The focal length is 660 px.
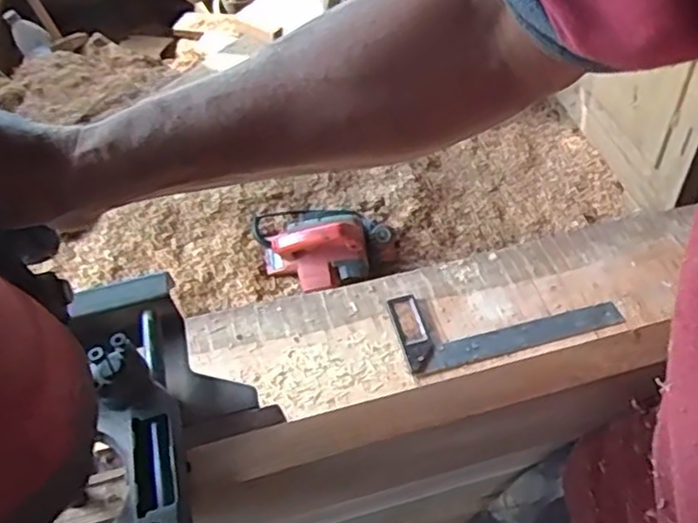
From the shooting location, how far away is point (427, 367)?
85.8cm

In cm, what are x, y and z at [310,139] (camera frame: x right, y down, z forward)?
(-2.0, -6.3, 34.3)

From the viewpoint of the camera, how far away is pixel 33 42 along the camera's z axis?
6.579 feet

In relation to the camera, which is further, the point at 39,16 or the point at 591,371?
the point at 39,16

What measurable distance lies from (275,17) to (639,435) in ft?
5.804

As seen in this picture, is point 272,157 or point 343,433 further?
point 343,433

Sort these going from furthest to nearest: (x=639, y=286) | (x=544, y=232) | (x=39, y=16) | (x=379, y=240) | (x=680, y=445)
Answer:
(x=39, y=16) → (x=544, y=232) → (x=379, y=240) → (x=639, y=286) → (x=680, y=445)

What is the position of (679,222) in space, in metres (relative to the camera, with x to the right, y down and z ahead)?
(0.504, -0.059, 0.980)

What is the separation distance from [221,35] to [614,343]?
1.660 metres

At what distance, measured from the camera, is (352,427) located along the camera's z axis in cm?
41.6

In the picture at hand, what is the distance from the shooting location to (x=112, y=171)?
1.128 ft

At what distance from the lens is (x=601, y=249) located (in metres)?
0.976

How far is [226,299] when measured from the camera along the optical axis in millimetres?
1346

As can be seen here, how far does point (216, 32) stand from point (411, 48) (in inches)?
67.25

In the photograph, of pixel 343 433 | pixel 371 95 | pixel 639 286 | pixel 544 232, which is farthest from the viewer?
pixel 544 232

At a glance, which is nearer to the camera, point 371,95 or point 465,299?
point 371,95

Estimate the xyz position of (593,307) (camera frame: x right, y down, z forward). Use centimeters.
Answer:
(34.3, 6.5, 90.5)

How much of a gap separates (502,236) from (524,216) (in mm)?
90

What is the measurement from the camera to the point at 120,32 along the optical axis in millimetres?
2410

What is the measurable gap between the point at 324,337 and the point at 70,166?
1.967 ft

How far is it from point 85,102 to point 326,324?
3.334 ft

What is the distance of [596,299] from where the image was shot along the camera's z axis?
0.920 m

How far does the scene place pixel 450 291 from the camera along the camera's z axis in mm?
940
